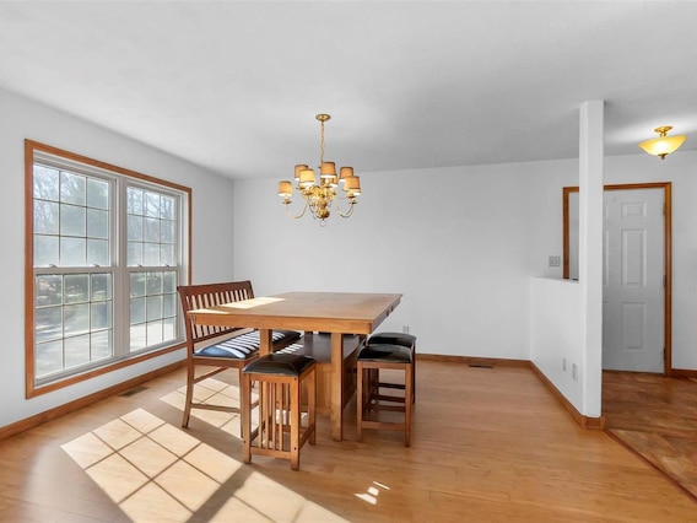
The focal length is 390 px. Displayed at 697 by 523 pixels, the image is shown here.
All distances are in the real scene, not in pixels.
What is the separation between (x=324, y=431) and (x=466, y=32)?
2622 mm

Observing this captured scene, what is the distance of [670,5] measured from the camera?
1833 millimetres

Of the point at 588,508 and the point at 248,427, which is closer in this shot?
the point at 588,508

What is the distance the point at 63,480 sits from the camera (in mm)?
2150

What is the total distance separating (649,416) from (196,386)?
151 inches

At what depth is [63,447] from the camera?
2509 millimetres

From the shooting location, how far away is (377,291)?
4954 mm

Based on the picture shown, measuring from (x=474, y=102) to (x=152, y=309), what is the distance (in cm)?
364

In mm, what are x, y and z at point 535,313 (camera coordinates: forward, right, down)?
(4328, 2044, 570)

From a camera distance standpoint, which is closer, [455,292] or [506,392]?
[506,392]

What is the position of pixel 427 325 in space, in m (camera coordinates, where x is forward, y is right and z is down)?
(4.81, 0.96, 0.78)

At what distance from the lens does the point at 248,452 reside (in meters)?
2.33

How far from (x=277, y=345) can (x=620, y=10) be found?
9.53ft

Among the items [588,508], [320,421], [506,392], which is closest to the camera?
[588,508]

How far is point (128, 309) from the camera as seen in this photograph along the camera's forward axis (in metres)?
3.76

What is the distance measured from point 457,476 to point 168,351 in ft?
10.7

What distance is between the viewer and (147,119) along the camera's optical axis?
10.4 feet

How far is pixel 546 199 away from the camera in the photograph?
451 centimetres

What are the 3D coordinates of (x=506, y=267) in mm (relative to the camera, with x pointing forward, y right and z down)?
(4618, 1840, 64)

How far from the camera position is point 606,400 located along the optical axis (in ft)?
11.3

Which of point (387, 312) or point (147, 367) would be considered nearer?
point (387, 312)

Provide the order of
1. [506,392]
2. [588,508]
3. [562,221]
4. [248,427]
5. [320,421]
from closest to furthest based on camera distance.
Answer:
[588,508], [248,427], [320,421], [506,392], [562,221]

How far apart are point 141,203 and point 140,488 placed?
2817 mm
